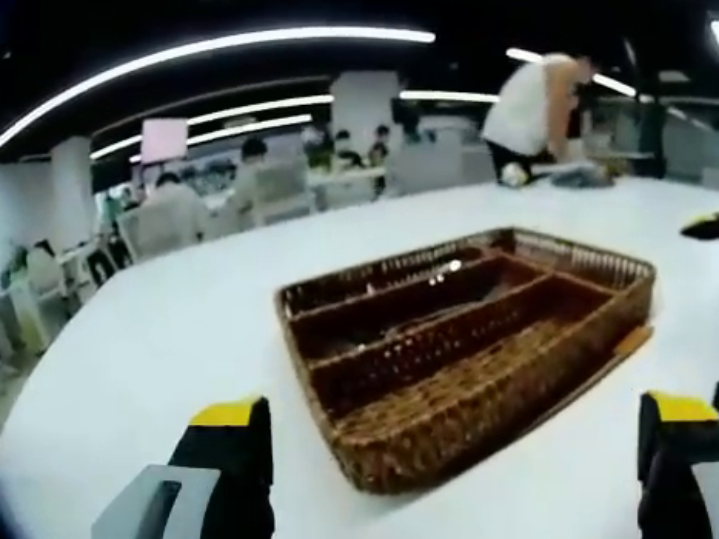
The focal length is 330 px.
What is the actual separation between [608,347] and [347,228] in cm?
65.8

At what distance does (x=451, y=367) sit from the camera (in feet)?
0.840

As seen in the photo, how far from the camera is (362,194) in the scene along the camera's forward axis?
274.6cm

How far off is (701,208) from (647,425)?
1.083 m

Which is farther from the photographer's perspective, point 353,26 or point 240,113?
point 240,113

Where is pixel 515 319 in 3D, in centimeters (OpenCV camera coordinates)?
(14.4, 4.8, 27.9)

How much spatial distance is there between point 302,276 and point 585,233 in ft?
1.749

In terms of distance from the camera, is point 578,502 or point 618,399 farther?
point 618,399

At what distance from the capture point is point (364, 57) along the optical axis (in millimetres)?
3495

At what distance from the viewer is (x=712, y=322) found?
0.612 feet

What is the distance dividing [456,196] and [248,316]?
83.9 cm

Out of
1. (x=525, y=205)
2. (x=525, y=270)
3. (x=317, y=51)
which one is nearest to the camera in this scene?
(x=525, y=270)

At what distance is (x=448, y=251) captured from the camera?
43.3cm

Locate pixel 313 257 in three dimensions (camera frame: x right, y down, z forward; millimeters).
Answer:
(-90, -22, 625)

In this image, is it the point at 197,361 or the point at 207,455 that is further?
the point at 197,361

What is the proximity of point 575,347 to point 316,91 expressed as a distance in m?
4.261

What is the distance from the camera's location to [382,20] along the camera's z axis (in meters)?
2.818

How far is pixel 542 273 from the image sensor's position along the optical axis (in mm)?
302

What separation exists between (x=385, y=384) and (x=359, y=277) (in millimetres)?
176

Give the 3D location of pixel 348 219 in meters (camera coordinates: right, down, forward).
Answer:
(-0.032, -0.138, 0.905)

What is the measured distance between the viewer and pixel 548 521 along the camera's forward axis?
4.43 inches

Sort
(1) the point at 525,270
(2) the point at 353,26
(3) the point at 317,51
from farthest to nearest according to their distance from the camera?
1. (3) the point at 317,51
2. (2) the point at 353,26
3. (1) the point at 525,270

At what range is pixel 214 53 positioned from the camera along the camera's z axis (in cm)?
312.9
